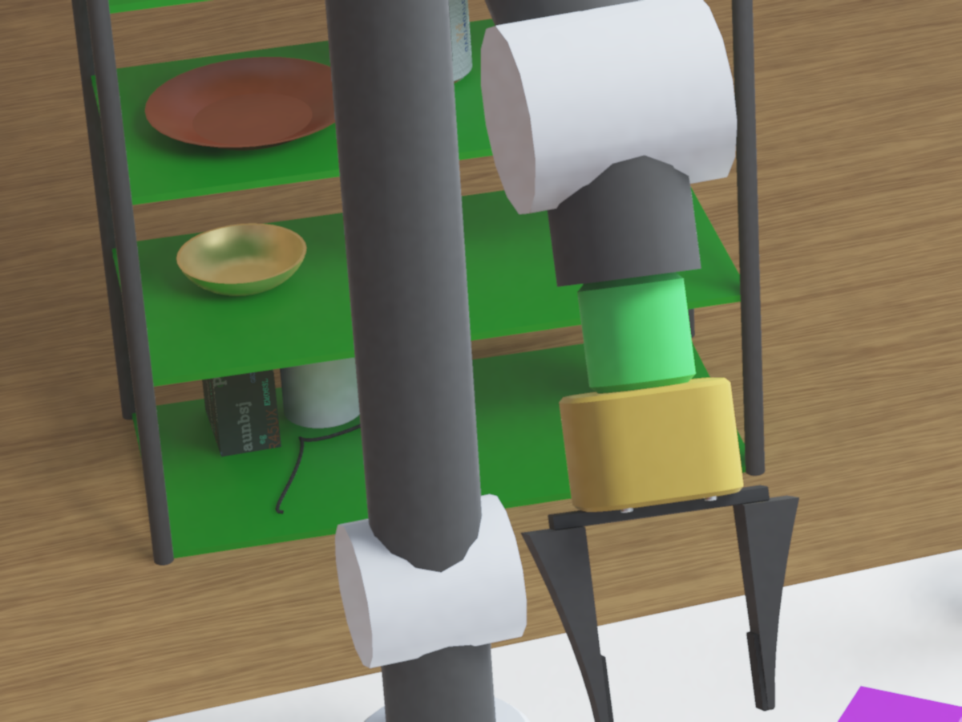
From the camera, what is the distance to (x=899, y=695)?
6.441ft

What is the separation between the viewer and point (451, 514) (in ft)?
6.231

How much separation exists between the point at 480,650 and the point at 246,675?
1.476 meters

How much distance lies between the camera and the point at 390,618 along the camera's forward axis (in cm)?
190.7

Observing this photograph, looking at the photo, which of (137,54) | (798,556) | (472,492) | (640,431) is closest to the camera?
(640,431)

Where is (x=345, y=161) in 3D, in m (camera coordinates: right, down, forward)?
(-0.066, -0.097, 1.811)

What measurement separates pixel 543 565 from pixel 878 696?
536 millimetres

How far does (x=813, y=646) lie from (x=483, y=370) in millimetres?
1766

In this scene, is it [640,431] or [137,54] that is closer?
[640,431]

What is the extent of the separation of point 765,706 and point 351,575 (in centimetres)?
48.4

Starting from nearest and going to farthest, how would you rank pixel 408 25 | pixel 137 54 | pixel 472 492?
1. pixel 408 25
2. pixel 472 492
3. pixel 137 54

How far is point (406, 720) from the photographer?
1.962 m

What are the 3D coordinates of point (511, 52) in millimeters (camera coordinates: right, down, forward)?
(12, -120, 1447)

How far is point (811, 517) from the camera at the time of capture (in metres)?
3.587

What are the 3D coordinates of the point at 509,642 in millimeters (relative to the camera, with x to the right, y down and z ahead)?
(26, 259, 3427)

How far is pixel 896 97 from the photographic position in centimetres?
439.9

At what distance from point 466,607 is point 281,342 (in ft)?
5.390

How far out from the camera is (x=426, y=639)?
192.1 centimetres

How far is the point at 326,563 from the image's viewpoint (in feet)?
11.702

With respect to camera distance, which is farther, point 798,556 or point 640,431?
point 798,556

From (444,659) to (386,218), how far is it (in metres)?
0.259

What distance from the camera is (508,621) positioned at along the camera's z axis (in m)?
1.930

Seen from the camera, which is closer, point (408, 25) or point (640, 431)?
point (640, 431)
